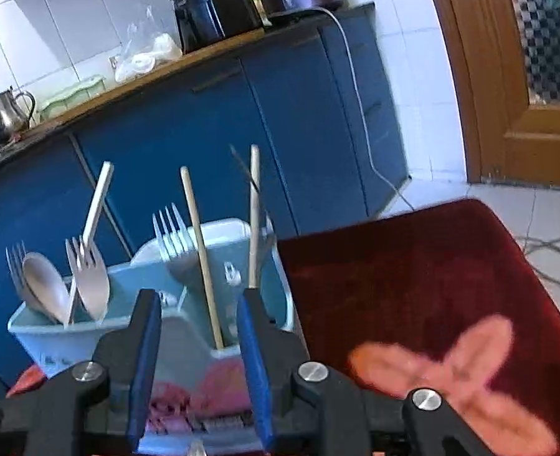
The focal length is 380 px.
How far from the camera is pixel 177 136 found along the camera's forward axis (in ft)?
2.581

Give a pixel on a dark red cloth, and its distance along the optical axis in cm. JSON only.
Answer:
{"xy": [432, 282], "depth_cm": 34.3}

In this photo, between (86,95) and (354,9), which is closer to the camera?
(86,95)

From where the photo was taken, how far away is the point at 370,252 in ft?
1.363

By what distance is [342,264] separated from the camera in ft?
1.353

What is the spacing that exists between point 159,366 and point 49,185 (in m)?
0.546

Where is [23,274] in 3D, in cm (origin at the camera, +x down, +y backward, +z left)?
(3.9, -24.1, 19.1)

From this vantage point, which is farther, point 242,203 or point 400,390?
point 242,203

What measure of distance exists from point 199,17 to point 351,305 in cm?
103.4

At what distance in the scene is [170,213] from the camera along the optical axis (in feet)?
2.617

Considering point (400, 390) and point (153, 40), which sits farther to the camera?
point (153, 40)

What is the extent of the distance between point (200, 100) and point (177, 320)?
722 mm

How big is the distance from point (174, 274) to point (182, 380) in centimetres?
7.1

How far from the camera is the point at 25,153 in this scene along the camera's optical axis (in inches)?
21.53

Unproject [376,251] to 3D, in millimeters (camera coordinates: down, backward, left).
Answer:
(26, -414, -108)

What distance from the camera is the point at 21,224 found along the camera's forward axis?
1.861 feet

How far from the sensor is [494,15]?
41.01 inches

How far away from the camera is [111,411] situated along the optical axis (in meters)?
0.067
